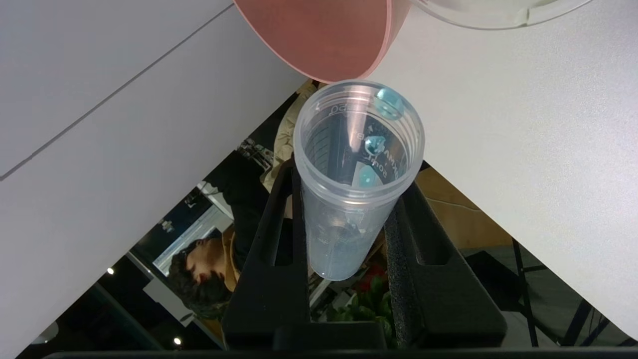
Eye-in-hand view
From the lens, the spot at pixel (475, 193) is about 0.355 meters away.
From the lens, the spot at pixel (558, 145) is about 0.239 meters away.
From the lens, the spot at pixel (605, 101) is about 0.196 meters away.
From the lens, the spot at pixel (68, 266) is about 0.502 meters away.
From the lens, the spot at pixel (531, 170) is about 0.275 meters away.
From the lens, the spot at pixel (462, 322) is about 0.065 meters away.
